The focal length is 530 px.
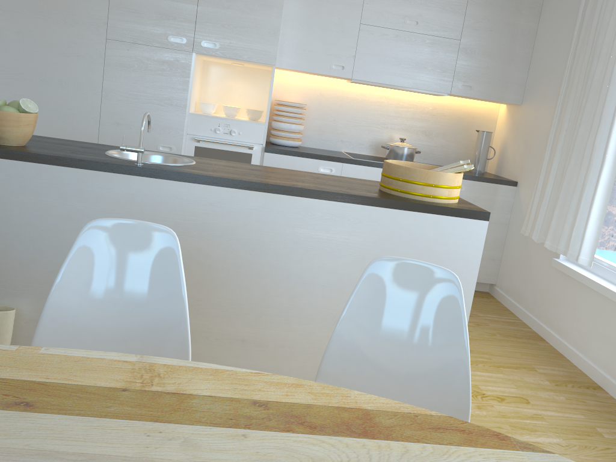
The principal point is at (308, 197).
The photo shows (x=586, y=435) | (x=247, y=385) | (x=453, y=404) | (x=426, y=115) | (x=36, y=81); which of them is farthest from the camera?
(x=426, y=115)

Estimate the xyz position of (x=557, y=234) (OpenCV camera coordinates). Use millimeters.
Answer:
(1572, 232, 3349)

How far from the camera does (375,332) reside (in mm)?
1518

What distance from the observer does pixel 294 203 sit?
2.23m

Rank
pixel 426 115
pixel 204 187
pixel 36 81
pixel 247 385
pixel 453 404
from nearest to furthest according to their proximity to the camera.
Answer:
1. pixel 247 385
2. pixel 453 404
3. pixel 204 187
4. pixel 36 81
5. pixel 426 115

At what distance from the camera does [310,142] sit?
15.0 ft

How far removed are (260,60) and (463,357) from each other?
2913mm

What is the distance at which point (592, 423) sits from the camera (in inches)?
100

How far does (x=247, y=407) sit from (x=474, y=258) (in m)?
1.61

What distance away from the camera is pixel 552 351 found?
11.0 feet

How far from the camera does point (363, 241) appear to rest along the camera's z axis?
229cm

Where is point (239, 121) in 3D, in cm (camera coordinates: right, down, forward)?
(-51, -56, 394)

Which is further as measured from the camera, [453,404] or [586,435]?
[586,435]

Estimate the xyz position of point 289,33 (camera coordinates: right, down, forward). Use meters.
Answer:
(-0.14, -1.24, 4.04)

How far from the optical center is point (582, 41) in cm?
348

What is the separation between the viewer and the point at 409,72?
4.17 m

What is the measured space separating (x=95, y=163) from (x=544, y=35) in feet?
11.4

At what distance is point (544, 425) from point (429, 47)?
9.15 feet

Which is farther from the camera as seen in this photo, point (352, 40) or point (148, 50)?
point (352, 40)

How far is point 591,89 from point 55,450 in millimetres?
3379

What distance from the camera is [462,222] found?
231 centimetres

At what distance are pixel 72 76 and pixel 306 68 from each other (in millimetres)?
1692

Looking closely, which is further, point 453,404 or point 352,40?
point 352,40
